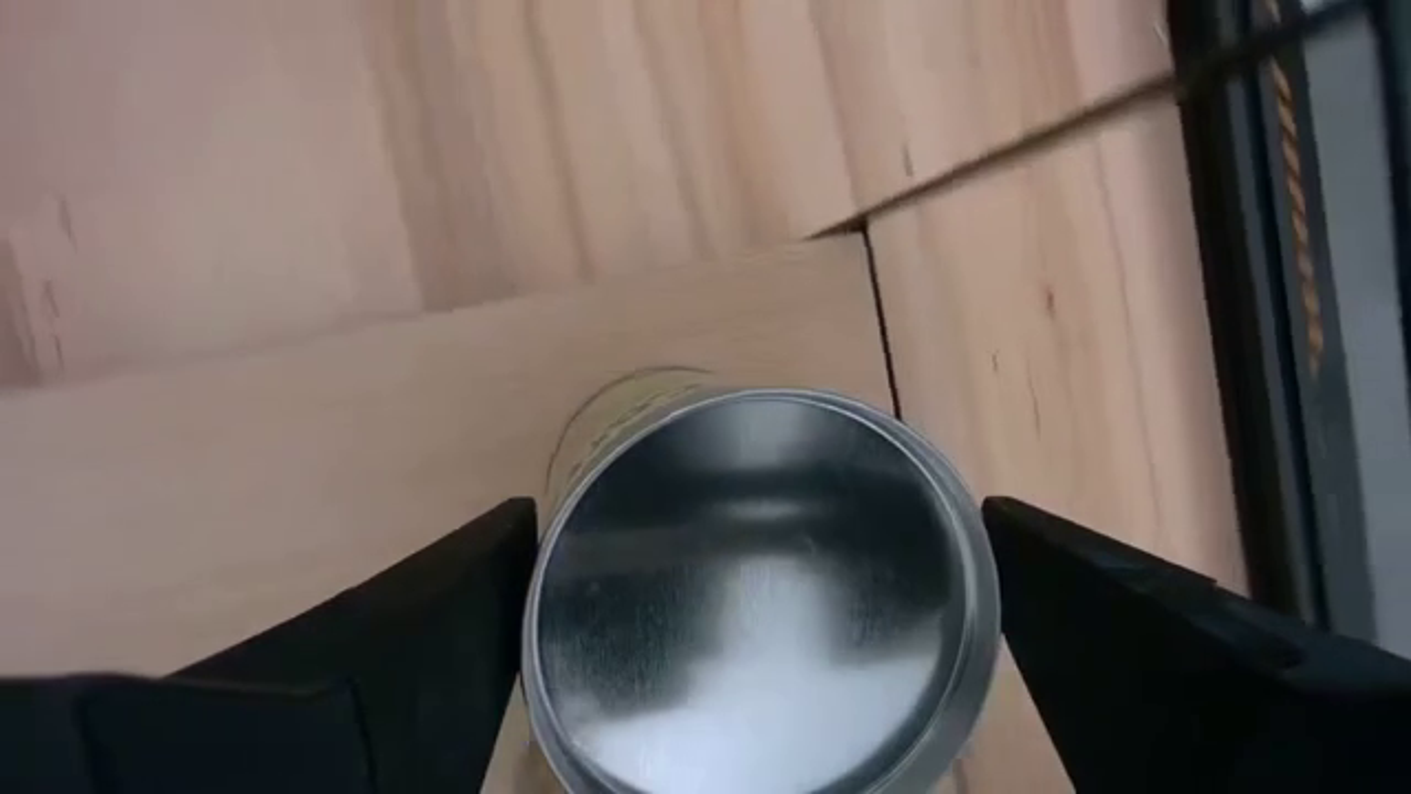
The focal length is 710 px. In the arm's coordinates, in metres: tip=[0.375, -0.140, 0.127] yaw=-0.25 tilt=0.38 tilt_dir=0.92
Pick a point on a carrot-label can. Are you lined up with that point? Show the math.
Carrot-label can: at (750, 618)
Going straight down, the gripper lands at: (769, 523)
Gap right in the picture ~ -0.005 m
Gap up in the picture ~ -0.013 m
Picture right, in the arm's axes = (cos(yaw), sin(yaw)) = (cos(-0.25), sin(-0.25)) = (0.969, -0.247)
Picture up, in the arm's axes = (-sin(yaw), cos(yaw)) = (0.247, 0.969)
Move = gap right * picture right + gap up * picture up = -0.005 * (0.969, -0.247) + (-0.013) * (0.247, 0.969) = (-0.008, -0.011) m
Goal = tip + move = (0.375, -0.140) + (-0.008, -0.011) = (0.367, -0.151) m
Length of the move = sqrt((-0.008)**2 + (-0.011)**2) = 0.014 m
Lined up (within 0.02 m)? 0.014 < 0.02, so yes
